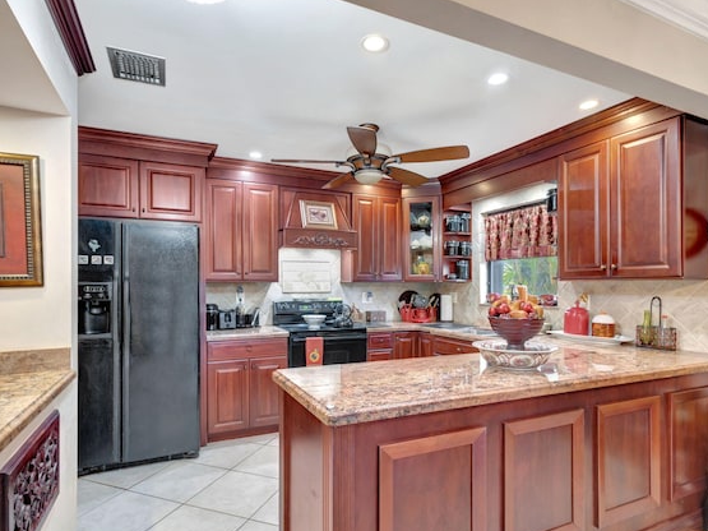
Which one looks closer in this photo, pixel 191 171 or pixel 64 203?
pixel 64 203

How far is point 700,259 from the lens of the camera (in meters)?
2.47

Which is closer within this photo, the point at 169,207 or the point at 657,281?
the point at 657,281

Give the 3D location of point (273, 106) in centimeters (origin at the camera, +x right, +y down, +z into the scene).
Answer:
(-53, -104, 267)

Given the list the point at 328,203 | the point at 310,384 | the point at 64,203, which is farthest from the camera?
the point at 328,203

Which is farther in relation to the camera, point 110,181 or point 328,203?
point 328,203

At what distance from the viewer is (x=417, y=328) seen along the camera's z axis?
425cm

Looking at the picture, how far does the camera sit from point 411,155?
2.70 metres

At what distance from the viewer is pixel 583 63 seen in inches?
62.5

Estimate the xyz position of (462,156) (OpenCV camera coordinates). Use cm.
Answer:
(71, -72, 268)

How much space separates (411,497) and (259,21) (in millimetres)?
2013

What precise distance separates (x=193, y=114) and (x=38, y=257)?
1.40 m

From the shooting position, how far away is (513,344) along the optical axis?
6.50 ft

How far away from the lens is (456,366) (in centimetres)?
201

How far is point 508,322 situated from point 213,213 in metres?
2.84

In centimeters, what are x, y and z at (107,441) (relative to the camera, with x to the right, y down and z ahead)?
(-179, 128, 290)

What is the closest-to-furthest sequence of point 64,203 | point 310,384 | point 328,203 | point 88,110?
point 310,384 → point 64,203 → point 88,110 → point 328,203

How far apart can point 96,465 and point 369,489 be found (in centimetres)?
255

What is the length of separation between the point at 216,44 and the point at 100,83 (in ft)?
2.91

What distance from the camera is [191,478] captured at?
2.88 m

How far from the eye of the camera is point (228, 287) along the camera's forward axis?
410 cm

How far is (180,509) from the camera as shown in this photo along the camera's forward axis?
2463 mm

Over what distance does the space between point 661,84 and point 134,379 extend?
359 centimetres
